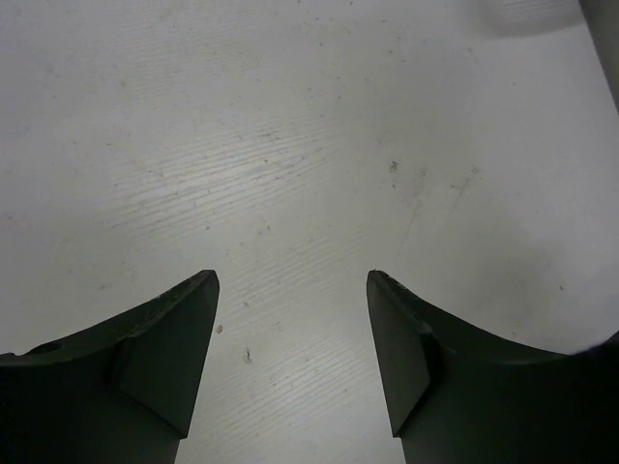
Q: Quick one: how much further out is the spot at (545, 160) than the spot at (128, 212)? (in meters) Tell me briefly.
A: Roughly 0.175 m.
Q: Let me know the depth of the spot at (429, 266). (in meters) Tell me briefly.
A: Roughly 0.336 m from the viewpoint.
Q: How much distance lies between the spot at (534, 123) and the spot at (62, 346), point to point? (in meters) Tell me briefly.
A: Best guess: 0.483 m.
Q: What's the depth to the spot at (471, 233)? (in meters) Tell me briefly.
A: Around 0.360 m.
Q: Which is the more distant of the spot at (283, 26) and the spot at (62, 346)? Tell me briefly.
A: the spot at (283, 26)
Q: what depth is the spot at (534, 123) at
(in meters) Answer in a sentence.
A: The depth is 0.417 m.
